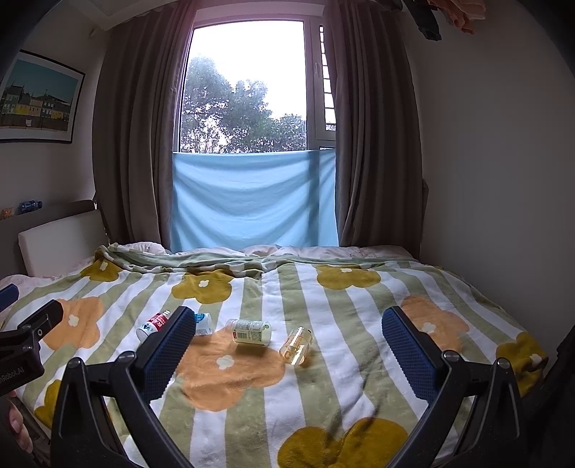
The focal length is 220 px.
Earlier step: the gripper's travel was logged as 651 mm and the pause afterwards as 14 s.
1. What distance separates the spot at pixel (233, 103) from the camera in centimetres? Leave out the unit.
117.0
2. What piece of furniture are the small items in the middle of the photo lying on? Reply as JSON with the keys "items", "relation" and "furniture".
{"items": "small items", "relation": "on", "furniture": "bed"}
3. Determine whether the spot at pixel (250, 286) is positioned farther from the camera than the spot at pixel (278, 104). (yes/no)
No
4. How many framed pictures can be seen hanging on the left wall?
Just one.
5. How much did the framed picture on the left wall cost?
The photo can't tell us what the framed picture cost.
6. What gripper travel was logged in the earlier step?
The logged gripper travel was 651 mm.
7. I want the one farther from the camera, the blue cloth at (255, 202) or the spot at (153, 323).
blue cloth
